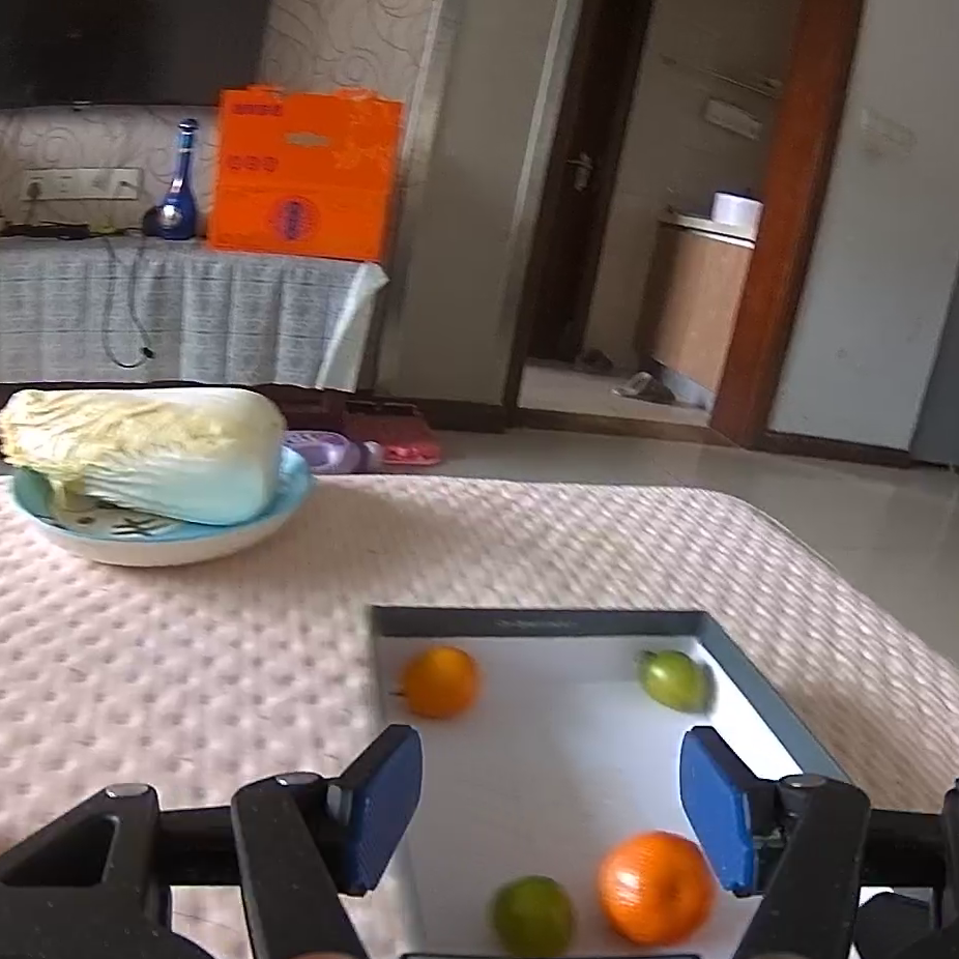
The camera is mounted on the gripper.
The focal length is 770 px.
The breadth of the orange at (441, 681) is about 0.034 meters.
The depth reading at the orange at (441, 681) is 0.326 meters.
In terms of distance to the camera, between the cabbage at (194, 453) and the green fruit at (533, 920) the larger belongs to the cabbage.
